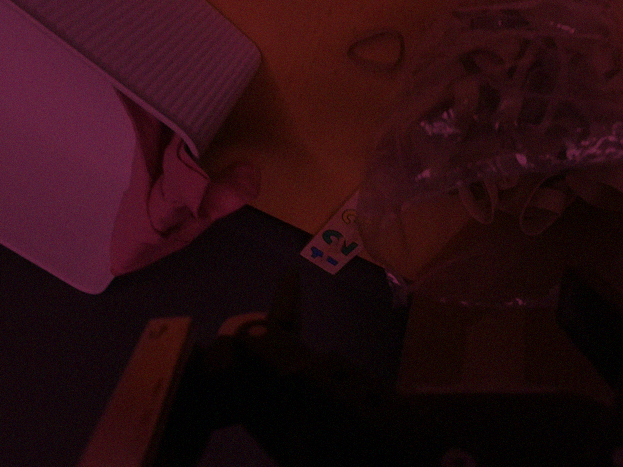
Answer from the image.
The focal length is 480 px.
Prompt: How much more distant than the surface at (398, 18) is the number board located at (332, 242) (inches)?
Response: 7.4 in

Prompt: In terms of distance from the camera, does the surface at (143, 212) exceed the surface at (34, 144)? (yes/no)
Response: no

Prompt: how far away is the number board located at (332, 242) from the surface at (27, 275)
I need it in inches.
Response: 12.6 in

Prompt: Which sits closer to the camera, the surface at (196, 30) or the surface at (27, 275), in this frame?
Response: the surface at (196, 30)

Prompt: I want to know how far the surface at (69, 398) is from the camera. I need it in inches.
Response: 17.9 in

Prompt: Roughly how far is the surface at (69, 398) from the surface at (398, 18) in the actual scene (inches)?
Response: 17.5 in

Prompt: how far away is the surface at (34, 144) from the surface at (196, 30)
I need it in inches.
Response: 11.3 in

